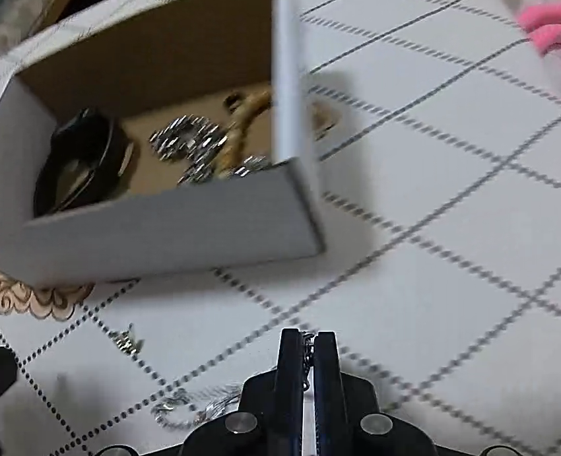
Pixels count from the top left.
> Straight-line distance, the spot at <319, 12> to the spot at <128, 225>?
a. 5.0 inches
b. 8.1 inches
b
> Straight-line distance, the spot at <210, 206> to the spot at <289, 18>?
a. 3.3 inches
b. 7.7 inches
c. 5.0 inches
a
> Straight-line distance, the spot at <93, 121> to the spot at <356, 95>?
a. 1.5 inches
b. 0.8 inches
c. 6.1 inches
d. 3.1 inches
c
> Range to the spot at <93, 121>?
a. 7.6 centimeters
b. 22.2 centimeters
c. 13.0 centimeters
b
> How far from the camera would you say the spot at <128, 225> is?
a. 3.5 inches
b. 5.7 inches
b
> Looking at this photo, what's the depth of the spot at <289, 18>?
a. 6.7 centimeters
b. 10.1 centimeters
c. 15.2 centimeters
c
